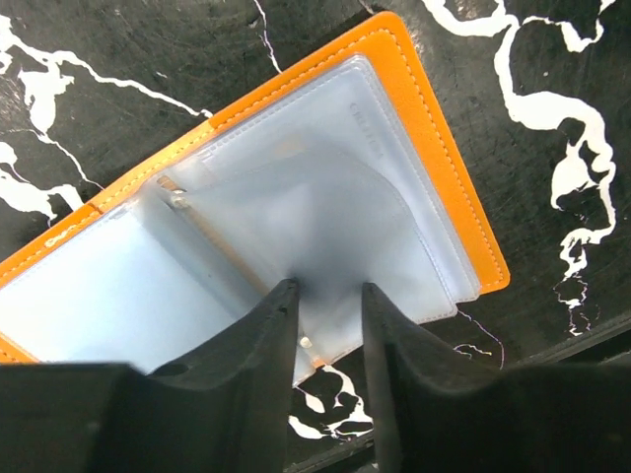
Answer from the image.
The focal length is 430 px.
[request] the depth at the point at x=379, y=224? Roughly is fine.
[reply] approx. 14 centimeters
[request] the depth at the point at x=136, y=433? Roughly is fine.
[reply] approx. 4 centimeters
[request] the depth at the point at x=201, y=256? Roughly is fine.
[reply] approx. 14 centimeters
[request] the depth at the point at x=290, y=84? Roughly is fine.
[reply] approx. 12 centimeters
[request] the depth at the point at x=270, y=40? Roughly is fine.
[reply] approx. 11 centimeters
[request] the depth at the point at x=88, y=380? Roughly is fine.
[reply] approx. 3 centimeters
